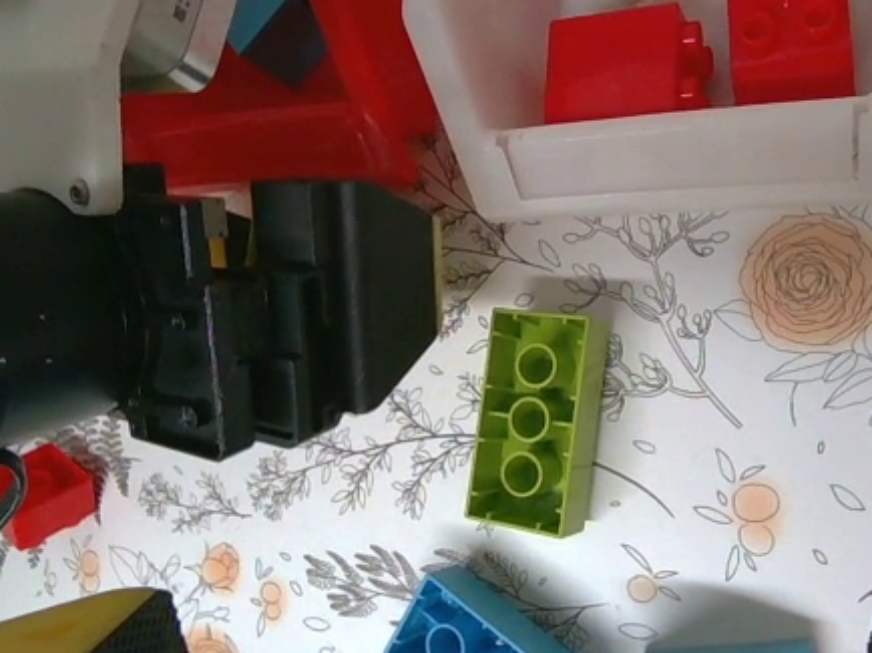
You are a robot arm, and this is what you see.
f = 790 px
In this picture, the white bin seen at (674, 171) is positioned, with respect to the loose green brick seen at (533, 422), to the right.
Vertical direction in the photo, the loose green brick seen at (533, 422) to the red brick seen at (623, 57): up.
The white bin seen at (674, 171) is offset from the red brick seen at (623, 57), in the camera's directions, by 0.012 metres right, 0.034 metres down and 0.012 metres back.
